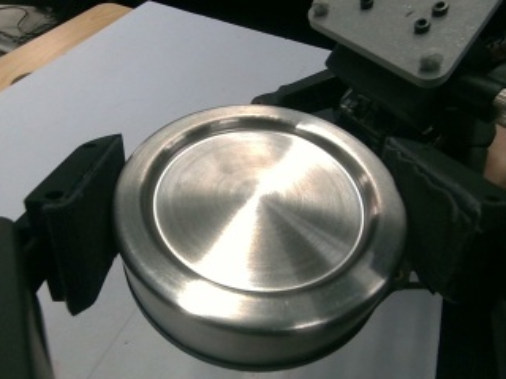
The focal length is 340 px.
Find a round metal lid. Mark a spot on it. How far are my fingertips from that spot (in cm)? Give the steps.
Where the fingertips would meet: at (246, 174), depth: about 10.8 cm
Round metal lid: at (260, 217), depth: about 8.4 cm
Forward = object depth - fingertip depth = 8.4 - 10.8 = -2.4 cm
Right of the fingertips: about 0.2 cm
Down from the fingertips: about 1.1 cm
Total distance = sqrt(forward^2 + right^2 + down^2) = sqrt((-2.4)^2 + 0.2^2 + 1.1^2) = 2.6 cm
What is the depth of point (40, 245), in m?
0.073
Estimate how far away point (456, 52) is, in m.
0.107
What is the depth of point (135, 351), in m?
0.230
